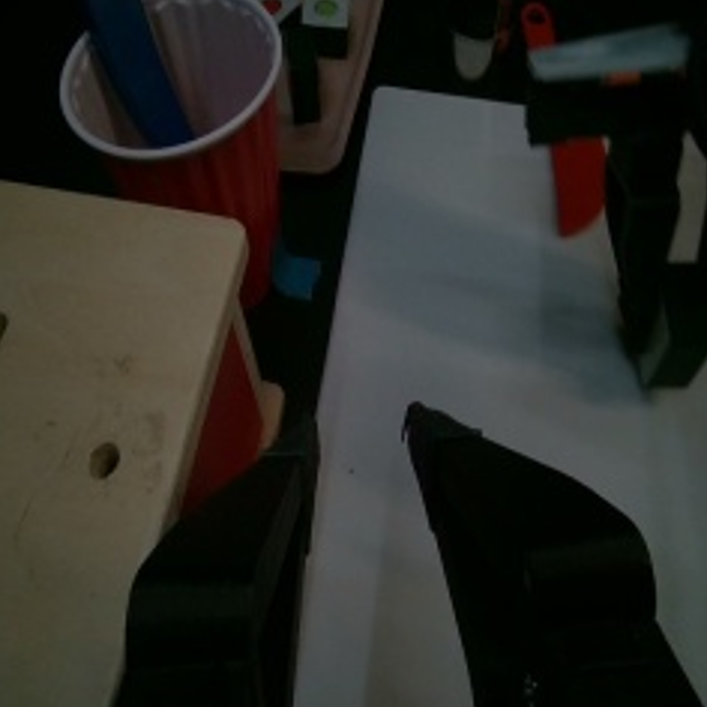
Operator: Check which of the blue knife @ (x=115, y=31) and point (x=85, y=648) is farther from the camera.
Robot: the blue knife @ (x=115, y=31)
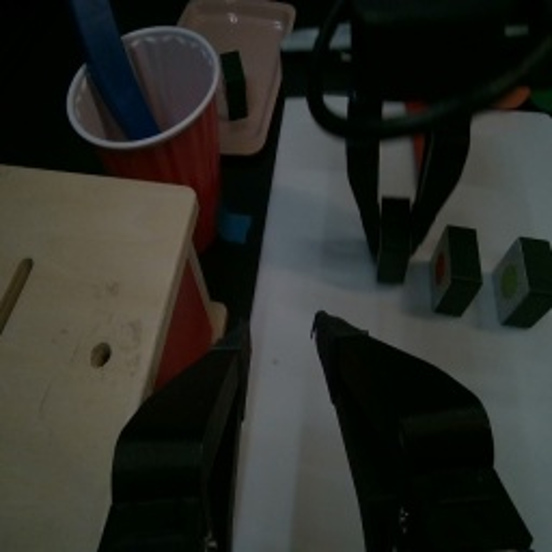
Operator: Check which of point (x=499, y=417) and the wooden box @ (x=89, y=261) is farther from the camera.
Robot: point (x=499, y=417)
